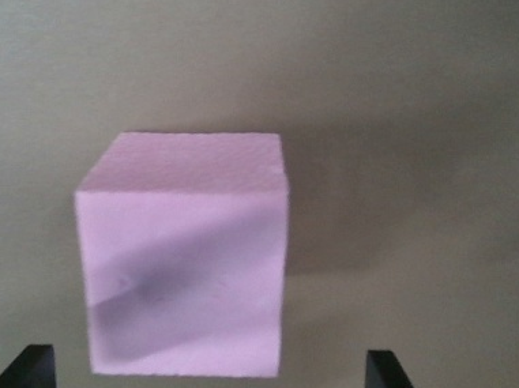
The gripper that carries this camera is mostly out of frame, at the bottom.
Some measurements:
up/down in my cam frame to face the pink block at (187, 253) Up.
